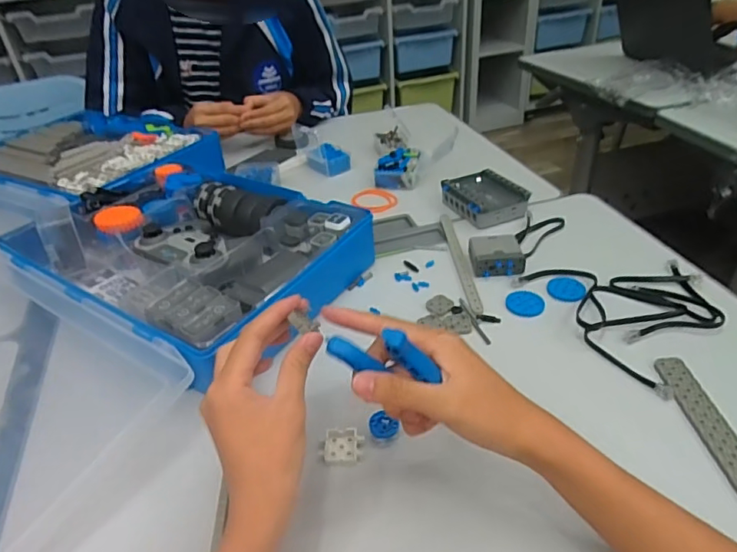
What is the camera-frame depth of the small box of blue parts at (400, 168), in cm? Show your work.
Edge pixels: (374, 168), (417, 168)
Real span across the view ≈ 6.6 cm
Apparent span = 417 - 374 = 43 px
Focal length ≈ 520 px
Depth = focal length * real span / apparent span = 520 * 6.6 / 43 = 79.8 cm
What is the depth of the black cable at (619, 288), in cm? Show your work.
Edge pixels: (517, 278), (667, 396)
Real span across the view ≈ 19.6 cm
Apparent span = sqrt((667 - 517)^2 + (396 - 278)^2) = 191 px
Depth = focal length * real span / apparent span = 520 * 19.6 / 191 = 53.4 cm
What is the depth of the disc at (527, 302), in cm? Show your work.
Edge pixels: (505, 304), (545, 304)
Real span across the view ≈ 4.2 cm
Apparent span = 545 - 505 = 40 px
Depth = focal length * real span / apparent span = 520 * 4.2 / 40 = 54.6 cm
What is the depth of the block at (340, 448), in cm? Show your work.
Edge pixels: (322, 443), (364, 443)
Real span across the view ≈ 3.3 cm
Apparent span = 364 - 322 = 42 px
Depth = focal length * real span / apparent span = 520 * 3.3 / 42 = 40.9 cm
